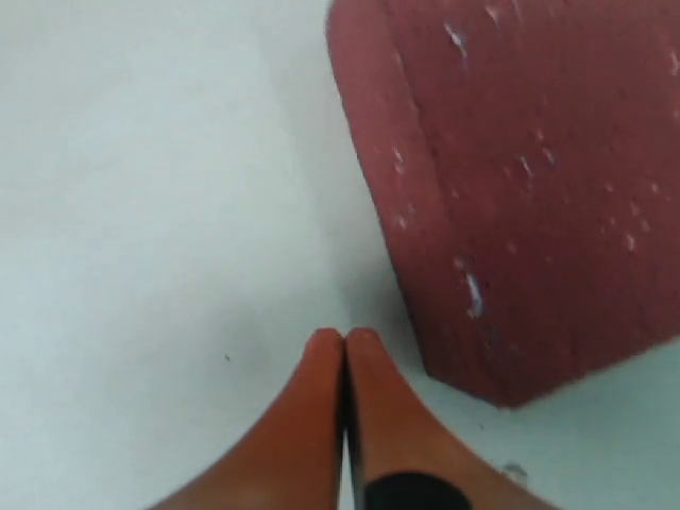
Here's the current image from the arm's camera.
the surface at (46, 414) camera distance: 14.8 centimetres
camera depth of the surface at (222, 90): 16.5 centimetres
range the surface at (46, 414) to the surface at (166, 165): 7.8 centimetres
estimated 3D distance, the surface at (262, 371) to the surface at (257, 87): 8.9 centimetres
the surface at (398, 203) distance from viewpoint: 15.0 centimetres
